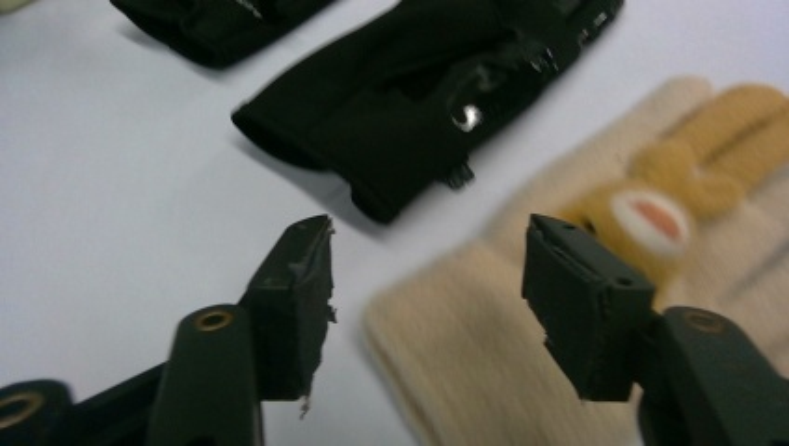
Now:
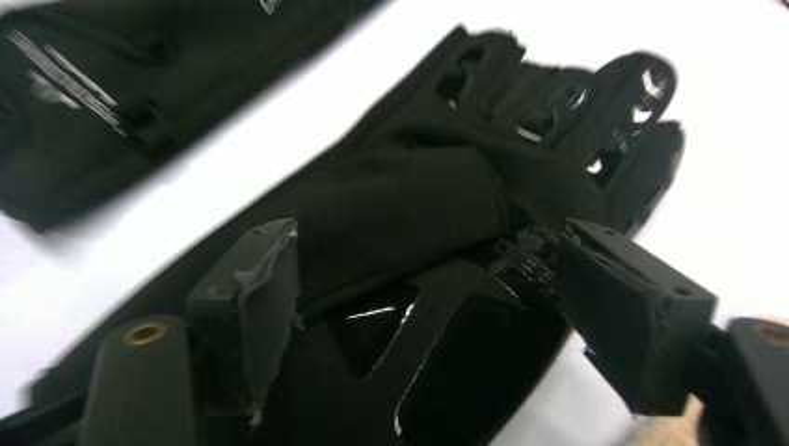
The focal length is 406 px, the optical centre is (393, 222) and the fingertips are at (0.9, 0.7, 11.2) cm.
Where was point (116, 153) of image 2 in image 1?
[253, 25]
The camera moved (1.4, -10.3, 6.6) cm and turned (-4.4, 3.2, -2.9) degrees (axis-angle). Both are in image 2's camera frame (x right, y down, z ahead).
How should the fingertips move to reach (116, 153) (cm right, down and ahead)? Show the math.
Same point in image 1: (253, 25)
Lens distortion: small
Without the rotation = (253, 25) rotated by (4.4, -3.2, 2.9) degrees = (232, -28)
Parallax in y = -28 - 153 = -181 px
Pixels from centre = -28 - 222 = -250 px
Depth = (focal length · move down - pixels from centre · move ahead) / parallax = (406 · (-10.3) - (-250) · 6.6) / (-181) = (-4181.8 - (-1650)) / (-181) = -2531.8 / (-181) = 14.0 cm
Right of the camera = (x - centre x) · depth / focal length = (116 - 393) · 14.0 / 406 = -9.6 cm
Down from the camera = (y - centre y) · depth / focal length = (153 - 222) · 14.0 / 406 = -2.4 cm
Offset = (right, down, depth) - fingertips = (-9.6, -2.4, 14.0) - (0.9, 0.7, 11.2) = (-10.5, -3.1, 2.8) cm
Is that point where the fingertips would close? no
